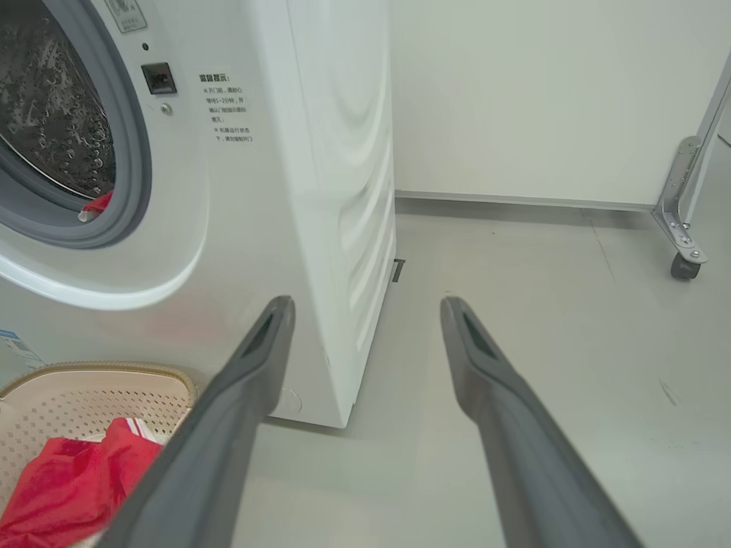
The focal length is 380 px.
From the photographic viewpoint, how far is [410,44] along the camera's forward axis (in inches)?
30.73

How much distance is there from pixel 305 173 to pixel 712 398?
0.69 metres

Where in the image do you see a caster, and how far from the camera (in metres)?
[686, 268], 0.755 metres

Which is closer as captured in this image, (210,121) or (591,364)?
(210,121)

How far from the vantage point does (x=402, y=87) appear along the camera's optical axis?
835 mm

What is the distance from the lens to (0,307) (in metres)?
0.51

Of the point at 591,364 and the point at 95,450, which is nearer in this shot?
the point at 95,450

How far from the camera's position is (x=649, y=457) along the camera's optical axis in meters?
0.49

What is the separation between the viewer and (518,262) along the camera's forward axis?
0.86 meters

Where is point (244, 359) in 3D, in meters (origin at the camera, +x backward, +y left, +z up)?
(-0.083, 0.028, -0.019)

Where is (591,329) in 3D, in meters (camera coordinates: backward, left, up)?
(-0.685, -0.411, -0.100)

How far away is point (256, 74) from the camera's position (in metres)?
0.25

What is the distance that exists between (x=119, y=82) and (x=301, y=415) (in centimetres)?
43.0

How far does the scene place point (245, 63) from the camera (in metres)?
0.25

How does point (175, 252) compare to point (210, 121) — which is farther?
point (175, 252)

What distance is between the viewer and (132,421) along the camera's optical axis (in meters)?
0.51

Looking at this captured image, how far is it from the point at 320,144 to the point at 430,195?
2.158ft

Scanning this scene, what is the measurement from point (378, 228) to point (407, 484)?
41.3 centimetres

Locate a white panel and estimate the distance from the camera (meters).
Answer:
[536,99], 0.795 meters
